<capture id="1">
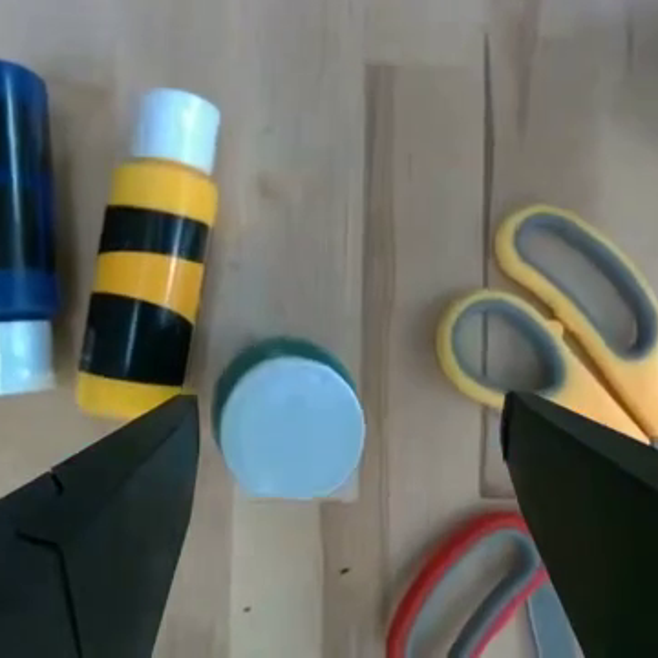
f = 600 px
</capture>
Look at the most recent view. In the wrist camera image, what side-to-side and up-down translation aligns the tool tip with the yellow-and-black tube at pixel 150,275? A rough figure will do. Left 0.06 metres, then up 0.01 metres.
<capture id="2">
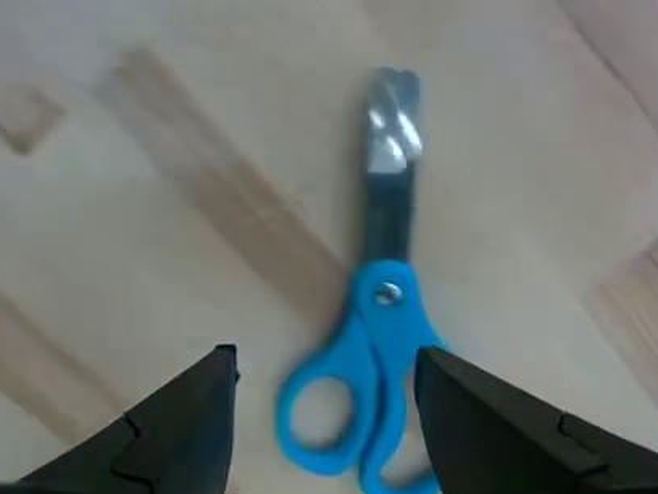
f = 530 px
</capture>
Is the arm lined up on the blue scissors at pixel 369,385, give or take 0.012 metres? No.
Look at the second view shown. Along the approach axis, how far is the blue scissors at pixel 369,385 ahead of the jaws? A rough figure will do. About 0.03 metres.
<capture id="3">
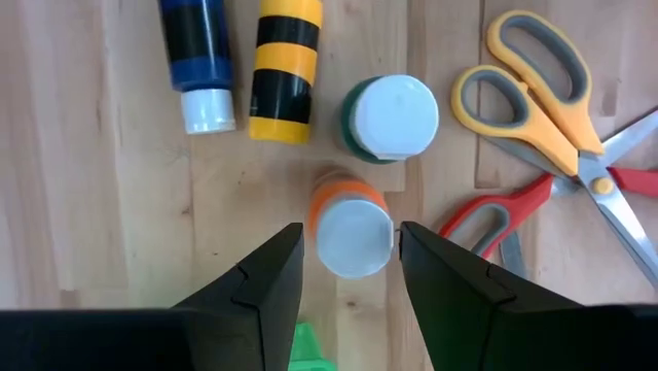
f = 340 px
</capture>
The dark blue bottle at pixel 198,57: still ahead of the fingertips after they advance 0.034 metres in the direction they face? Yes.
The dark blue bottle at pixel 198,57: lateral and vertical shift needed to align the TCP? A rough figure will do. Left 0.07 metres, then up 0.06 metres.
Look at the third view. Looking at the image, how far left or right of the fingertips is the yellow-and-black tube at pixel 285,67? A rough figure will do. Left 0.03 metres.
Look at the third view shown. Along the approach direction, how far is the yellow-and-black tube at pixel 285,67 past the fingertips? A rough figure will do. About 0.08 metres.
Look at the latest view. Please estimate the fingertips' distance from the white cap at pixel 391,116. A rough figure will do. About 0.04 metres.
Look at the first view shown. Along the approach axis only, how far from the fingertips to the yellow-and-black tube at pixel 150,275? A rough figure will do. About 0.07 metres.
